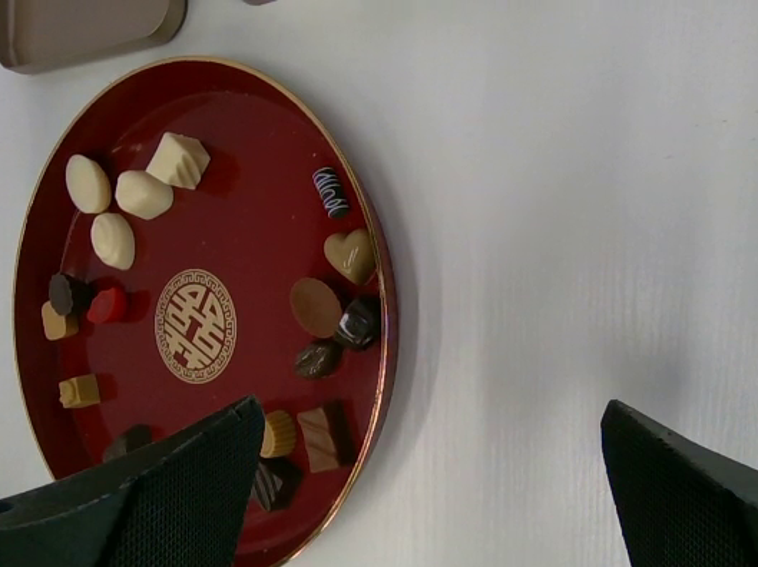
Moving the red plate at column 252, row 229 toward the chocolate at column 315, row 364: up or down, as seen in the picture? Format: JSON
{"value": "down"}
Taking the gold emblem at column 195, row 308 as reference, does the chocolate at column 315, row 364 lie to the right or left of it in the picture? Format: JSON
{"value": "right"}
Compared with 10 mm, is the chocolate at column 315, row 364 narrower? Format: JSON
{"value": false}
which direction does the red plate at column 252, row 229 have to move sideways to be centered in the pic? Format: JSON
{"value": "right"}
